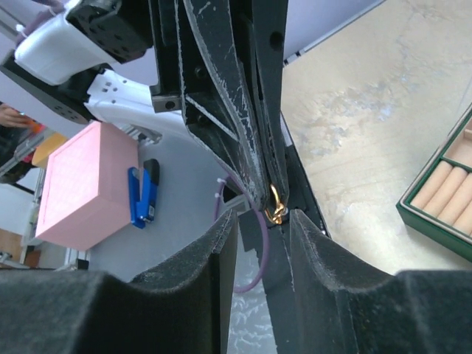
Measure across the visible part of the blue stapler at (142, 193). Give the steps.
True size ≈ 5.4 cm
Endpoints: (129, 193), (156, 193)
Size in the image = 156 − 129 = 27 px
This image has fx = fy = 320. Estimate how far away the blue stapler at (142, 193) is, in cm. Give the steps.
Depth = focal length × true size ÷ size in the image = 320 × 5.4 ÷ 27 = 64.0 cm
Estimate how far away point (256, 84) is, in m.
0.153
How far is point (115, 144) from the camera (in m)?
0.693
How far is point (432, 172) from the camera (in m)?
0.351
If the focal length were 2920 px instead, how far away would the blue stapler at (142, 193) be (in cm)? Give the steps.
Depth = focal length × true size ÷ size in the image = 2920 × 5.4 ÷ 27 = 584.0 cm
